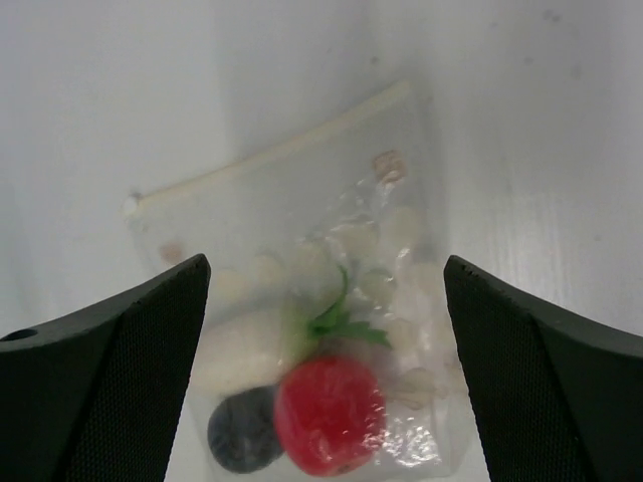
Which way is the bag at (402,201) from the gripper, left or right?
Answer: Right.
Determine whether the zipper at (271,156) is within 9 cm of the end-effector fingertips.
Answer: No.
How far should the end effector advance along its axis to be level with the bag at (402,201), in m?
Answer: 0.12 m.
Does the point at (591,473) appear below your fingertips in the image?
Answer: Yes.
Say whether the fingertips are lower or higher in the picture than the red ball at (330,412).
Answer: Higher.
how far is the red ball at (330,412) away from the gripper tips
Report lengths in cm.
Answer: 14 cm.
